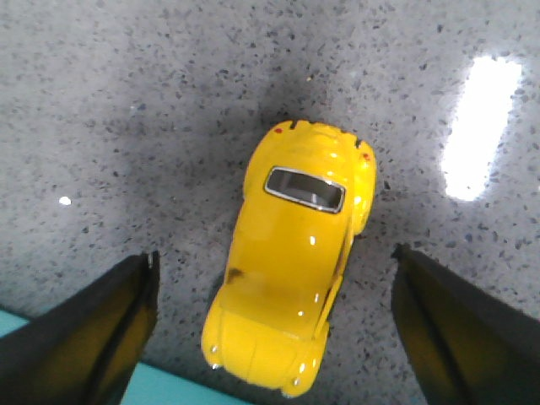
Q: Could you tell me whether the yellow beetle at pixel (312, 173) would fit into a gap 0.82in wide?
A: no
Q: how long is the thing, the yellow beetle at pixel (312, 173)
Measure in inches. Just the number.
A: 3.7
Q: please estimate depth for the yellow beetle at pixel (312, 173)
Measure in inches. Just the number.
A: 5.2
